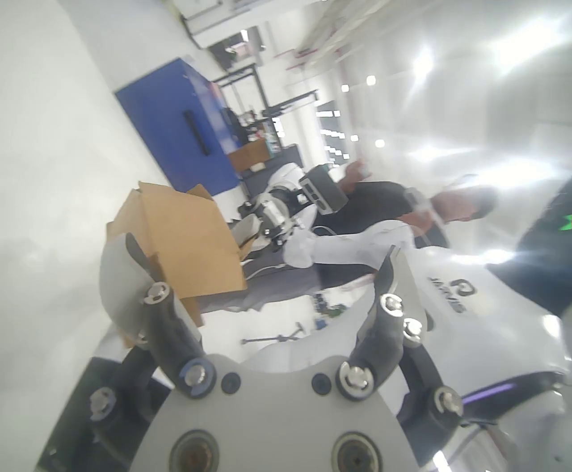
**What's the distance between point (335,65) and point (381,52)?
Options: 4.18 m | 2.07 m**
2.07 m

**Work out how far point (68,383) is from the camera's viewpoint.
Options: 0.24 m | 0.15 m**
0.24 m

**From the camera's point of view, which is nearer: point (160,45) or point (258,52)?
Options: point (258,52) | point (160,45)**
point (160,45)

**Does point (335,65) fall at a range of less than 10 m from the camera?
Options: No | Yes**
Yes

**What is the depth value of point (381,52)?
Options: 5.05 m | 3.17 m**
5.05 m

**For this image, determine the depth of point (307,120).
Options: 3.33 m | 1.88 m | 5.91 m | 1.06 m**
5.91 m

**What's the depth to point (363,4)?
Options: 1.50 m | 4.80 m | 0.83 m | 2.68 m**
4.80 m

**If you measured straight from point (363,4) to point (160,45) with a ruler, what would you get?
Options: 5.02 m | 8.23 m | 13.48 m**
5.02 m

